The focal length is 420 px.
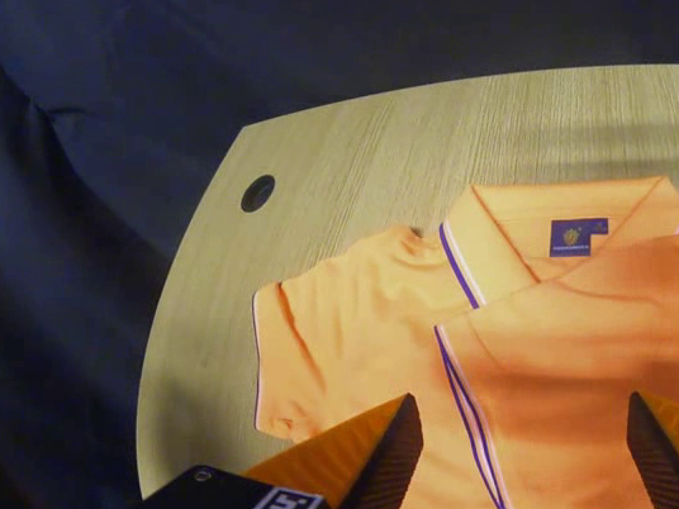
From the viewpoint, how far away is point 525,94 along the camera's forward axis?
324mm

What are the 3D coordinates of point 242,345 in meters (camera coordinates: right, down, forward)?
(-0.100, 0.095, 0.382)

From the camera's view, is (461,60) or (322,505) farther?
(461,60)

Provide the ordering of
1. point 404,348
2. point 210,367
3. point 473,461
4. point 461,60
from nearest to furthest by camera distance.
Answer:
point 473,461 → point 404,348 → point 461,60 → point 210,367

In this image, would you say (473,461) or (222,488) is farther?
(473,461)

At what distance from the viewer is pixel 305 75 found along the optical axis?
437 millimetres

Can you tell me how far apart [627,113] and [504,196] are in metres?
0.137

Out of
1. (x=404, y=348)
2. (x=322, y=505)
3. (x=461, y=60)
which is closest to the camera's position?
(x=322, y=505)

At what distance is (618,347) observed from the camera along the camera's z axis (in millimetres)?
184

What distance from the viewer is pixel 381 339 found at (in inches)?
11.20

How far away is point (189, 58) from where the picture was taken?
441 mm

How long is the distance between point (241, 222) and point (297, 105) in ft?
0.600

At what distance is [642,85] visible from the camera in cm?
25.2

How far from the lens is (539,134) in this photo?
11.56 inches

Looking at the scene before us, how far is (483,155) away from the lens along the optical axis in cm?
31.7

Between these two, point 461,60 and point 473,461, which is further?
point 461,60

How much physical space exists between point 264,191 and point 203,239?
0.115m

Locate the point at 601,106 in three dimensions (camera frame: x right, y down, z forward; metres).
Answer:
(0.208, -0.145, 0.269)

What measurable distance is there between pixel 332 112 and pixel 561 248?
0.350m

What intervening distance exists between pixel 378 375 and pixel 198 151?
478 mm

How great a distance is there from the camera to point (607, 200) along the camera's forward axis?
0.227m

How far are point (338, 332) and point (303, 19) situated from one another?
1.068 ft

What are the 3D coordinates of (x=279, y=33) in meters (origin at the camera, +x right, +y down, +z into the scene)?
(-0.088, -0.250, 0.371)
